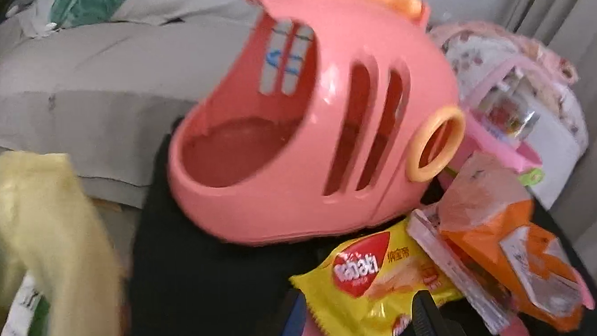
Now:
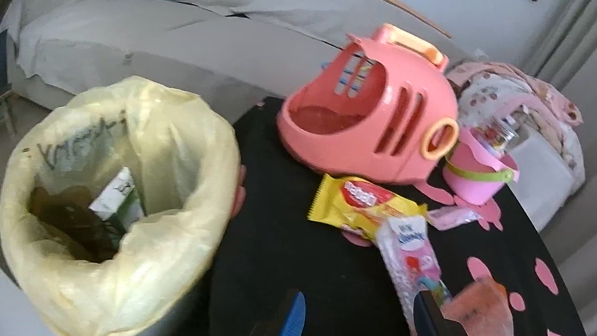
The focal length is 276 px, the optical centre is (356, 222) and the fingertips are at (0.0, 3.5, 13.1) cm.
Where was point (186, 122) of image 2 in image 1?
[44, 217]
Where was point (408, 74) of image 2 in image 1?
[365, 38]
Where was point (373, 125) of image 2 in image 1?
[313, 146]
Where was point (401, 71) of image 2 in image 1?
[351, 33]
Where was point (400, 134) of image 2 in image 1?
[368, 150]
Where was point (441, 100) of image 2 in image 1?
[433, 75]
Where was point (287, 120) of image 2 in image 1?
[178, 171]
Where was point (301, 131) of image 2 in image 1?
[199, 189]
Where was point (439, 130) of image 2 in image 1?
[437, 130]
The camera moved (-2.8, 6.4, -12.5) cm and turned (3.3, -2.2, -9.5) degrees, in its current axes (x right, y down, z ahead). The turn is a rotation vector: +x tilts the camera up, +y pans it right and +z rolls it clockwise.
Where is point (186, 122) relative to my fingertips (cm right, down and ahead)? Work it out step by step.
Same point in image 1: (44, 217)
Lens distortion: too large to triangulate
Depth ≈ 20.6 cm
Right of the camera ≈ -15.7 cm
Down from the camera ≈ -9.1 cm
From the fingertips = (right, down, depth) − fingertips = (-15.7, -9.1, 20.6) − (0.0, 3.5, 13.1) = (-15.7, -12.6, 7.5) cm
Between the fingers? no
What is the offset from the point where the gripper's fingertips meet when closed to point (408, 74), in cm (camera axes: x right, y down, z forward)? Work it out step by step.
Same point in image 1: (365, 38)
Lens distortion: too large to triangulate
Depth ≈ 24.0 cm
Right of the camera ≈ 5.1 cm
Down from the camera ≈ -14.5 cm
From the fingertips = (right, down, depth) − fingertips = (5.1, -14.5, 24.0) − (0.0, 3.5, 13.1) = (5.1, -18.0, 10.9) cm
Between the fingers? no
